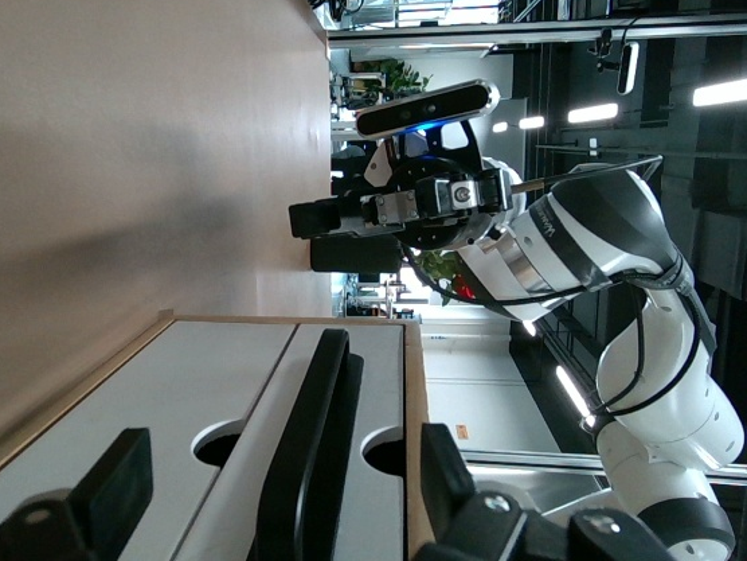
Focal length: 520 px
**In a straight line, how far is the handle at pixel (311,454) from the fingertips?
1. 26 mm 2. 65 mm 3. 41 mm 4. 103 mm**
1. 26 mm

